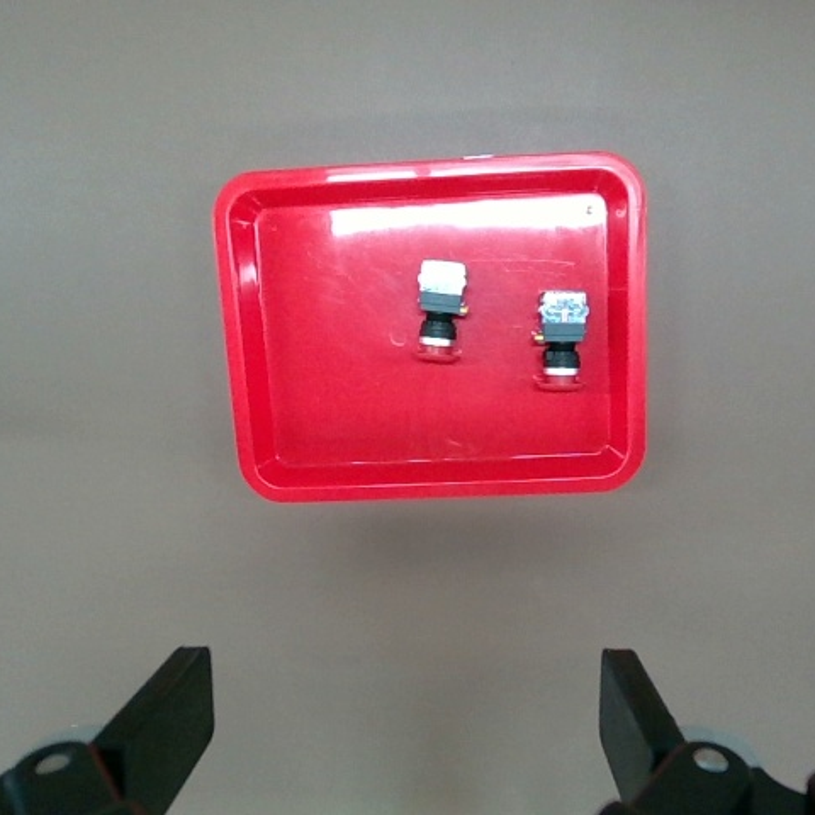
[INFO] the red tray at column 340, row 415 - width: 33cm
